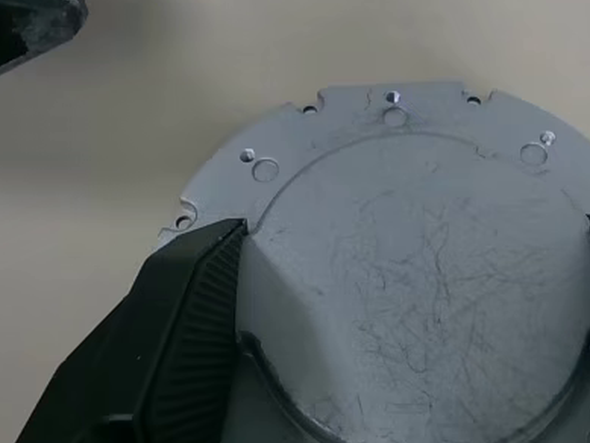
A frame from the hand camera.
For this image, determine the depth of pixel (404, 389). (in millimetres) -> Close to 85 mm.
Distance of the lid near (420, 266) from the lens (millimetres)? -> The lid near (420, 266) sits about 92 mm away.
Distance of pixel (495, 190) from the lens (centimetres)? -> Around 9.6 cm.
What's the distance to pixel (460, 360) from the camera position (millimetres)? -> 85 mm.
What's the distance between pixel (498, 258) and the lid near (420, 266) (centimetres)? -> Somewhere around 1.2 cm.
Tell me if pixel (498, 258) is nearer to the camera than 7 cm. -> No
